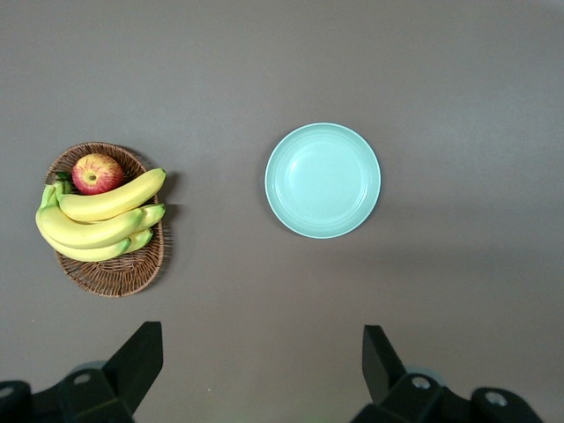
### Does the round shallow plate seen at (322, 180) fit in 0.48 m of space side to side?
yep

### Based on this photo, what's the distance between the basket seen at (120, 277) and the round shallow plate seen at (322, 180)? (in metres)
about 0.416 m

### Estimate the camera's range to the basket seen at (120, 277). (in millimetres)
about 638 mm

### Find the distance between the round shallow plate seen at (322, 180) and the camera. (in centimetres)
about 60.6 cm

